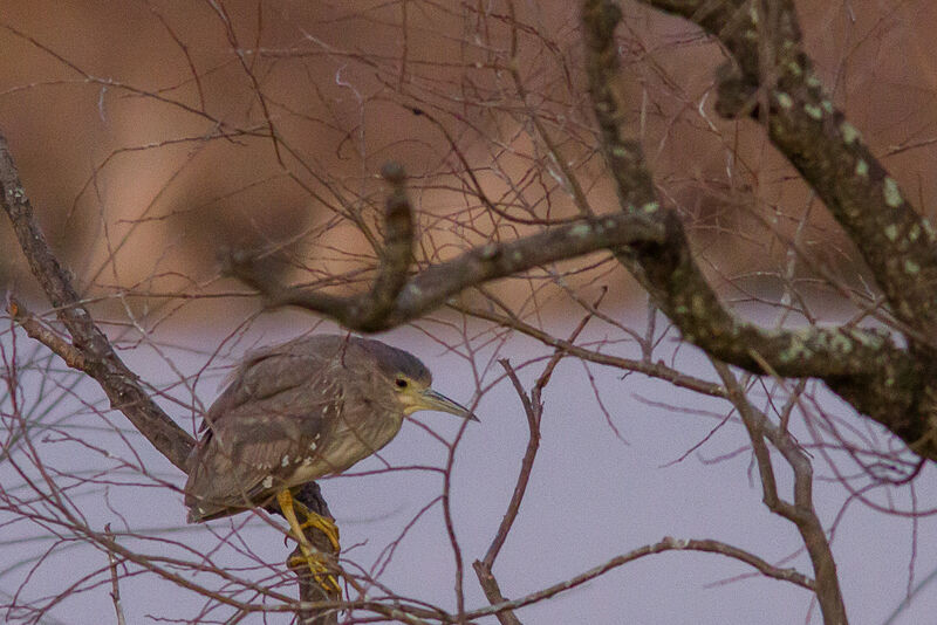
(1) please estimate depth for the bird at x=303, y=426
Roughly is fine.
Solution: 8 feet.
